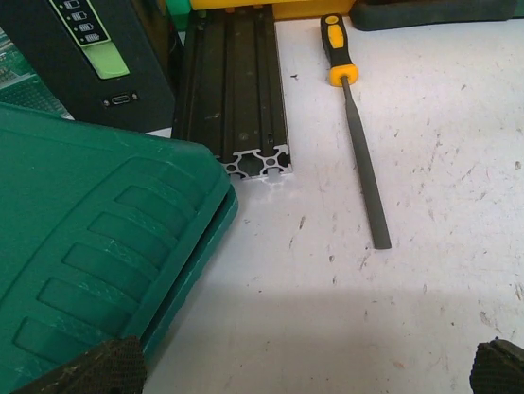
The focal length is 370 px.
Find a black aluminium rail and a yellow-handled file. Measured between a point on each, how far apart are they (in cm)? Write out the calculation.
Black aluminium rail: at (235, 85), depth ≈ 20.7 cm
Yellow-handled file: at (359, 152), depth ≈ 19.2 cm
Gap across the image ≈ 7.9 cm
Depth gap = 20.7 - 19.2 = 1.5 cm
Distance = √(gap across the image² + depth gap²) = √(7.9² + 1.5²) = 8.0 cm
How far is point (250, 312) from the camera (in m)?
0.152
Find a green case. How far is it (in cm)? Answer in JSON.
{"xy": [85, 256], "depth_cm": 11.9}
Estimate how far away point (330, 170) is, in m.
0.190
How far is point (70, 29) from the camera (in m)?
0.170
